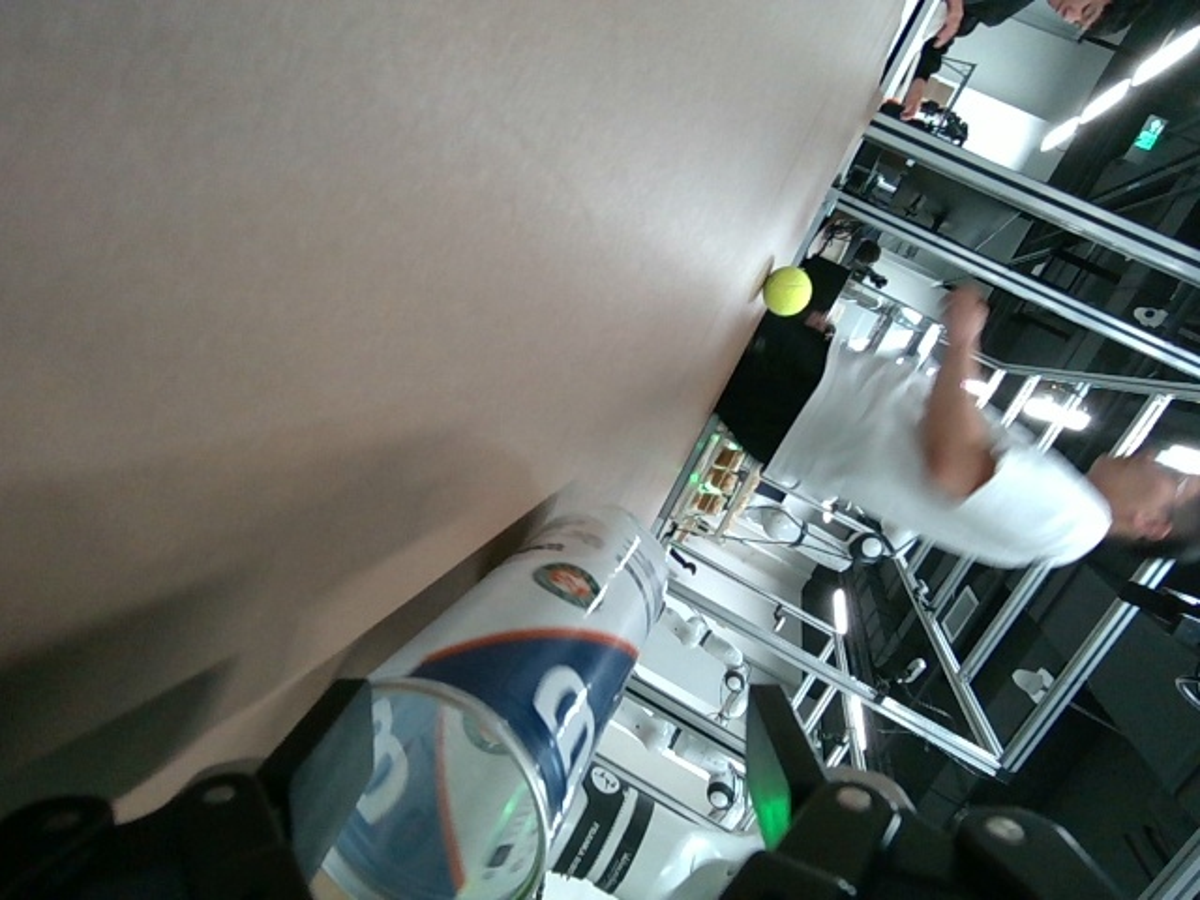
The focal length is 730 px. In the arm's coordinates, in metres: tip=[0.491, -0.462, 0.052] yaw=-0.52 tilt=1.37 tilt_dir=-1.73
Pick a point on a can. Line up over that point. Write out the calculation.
Can: pixel (490, 726)
Where the gripper would land: (336, 600)
Gap right in the picture ≈ -0.008 m (measured parallel to the ground, though from here the point appears right of the landing spot)
Gap up in the picture ≈ -0.010 m
Picture right, in the arm's axes = (cos(yaw), sin(yaw)) = (cos(-0.52), sin(-0.52)) = (0.868, -0.497)
Picture up, in the arm's axes = (-sin(yaw), cos(yaw)) = (0.497, 0.868)
Move = gap right × picture right + gap up × picture up = -0.008 × (0.868, -0.497) + (-0.010) × (0.497, 0.868) = (-0.012, -0.005) m
Target = tip + move = (0.491, -0.462) + (-0.012, -0.005) = (0.479, -0.467) m
Distance to move = √((-0.012)² + (-0.005)²) = 0.013 m
Already lined up (within 0.02 m)? 0.013 < 0.02, so yes
